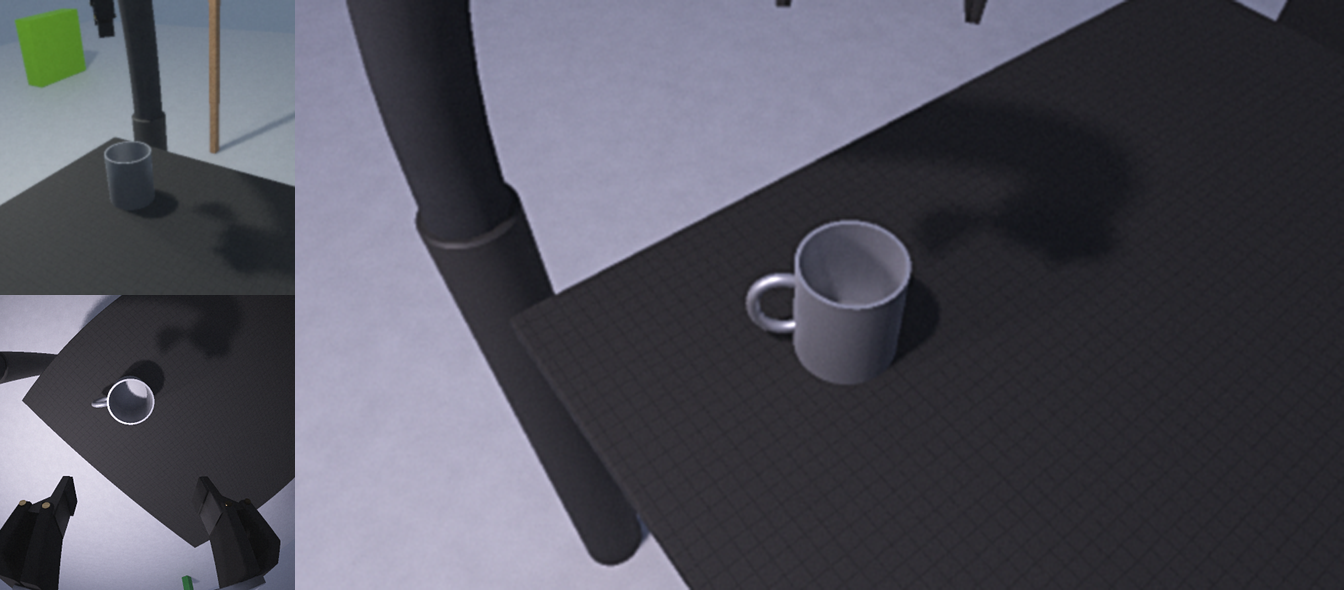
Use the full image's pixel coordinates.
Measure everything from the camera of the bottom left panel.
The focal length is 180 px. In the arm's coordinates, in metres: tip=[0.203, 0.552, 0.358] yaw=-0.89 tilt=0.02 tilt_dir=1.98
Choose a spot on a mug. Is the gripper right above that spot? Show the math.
Mug: pixel (128, 400)
Spot straight below the gripper: (129, 400)
Gap right in the image ~ -0.003 m
Gap up in the image ~ 0.000 m
Image right, in the arm's axes = (cos(yaw), sin(yaw)) = (cos(-0.89), sin(-0.89)) = (0.629, -0.777)
Image up, in the arm's axes = (-sin(yaw), cos(yaw)) = (0.777, 0.629)
Move = gap right * image right + gap up * image up = -0.003 * (0.629, -0.777) + 0.000 * (0.777, 0.629) = (-0.002, 0.002) m
New position = tip + move = (0.203, 0.552) + (-0.002, 0.002) = (0.201, 0.554) m
Distance to move = sqrt((-0.002)**2 + 0.002**2) = 0.003 m
Lined up (within 0.02 m)? 0.003 < 0.02, so yes
